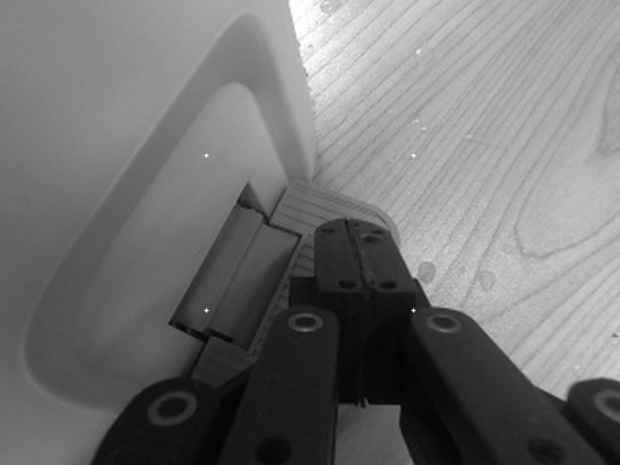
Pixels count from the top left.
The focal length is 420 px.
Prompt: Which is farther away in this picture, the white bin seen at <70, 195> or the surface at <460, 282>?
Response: the surface at <460, 282>

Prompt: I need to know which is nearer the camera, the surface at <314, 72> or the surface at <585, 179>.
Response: the surface at <585, 179>

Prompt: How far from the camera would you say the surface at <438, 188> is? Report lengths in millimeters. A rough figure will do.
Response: approximately 135 mm

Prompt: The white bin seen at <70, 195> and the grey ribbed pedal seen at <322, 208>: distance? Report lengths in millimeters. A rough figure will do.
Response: approximately 69 mm

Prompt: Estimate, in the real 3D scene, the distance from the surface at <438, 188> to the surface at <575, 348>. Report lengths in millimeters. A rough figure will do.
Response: approximately 58 mm

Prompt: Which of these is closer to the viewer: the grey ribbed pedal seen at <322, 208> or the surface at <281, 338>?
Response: the surface at <281, 338>

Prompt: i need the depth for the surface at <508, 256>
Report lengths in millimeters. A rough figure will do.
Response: approximately 121 mm

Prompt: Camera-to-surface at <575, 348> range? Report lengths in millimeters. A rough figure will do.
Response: approximately 108 mm

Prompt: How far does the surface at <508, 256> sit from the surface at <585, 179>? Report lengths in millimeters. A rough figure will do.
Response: approximately 36 mm

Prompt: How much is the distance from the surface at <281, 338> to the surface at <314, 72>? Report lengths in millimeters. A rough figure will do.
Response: approximately 129 mm

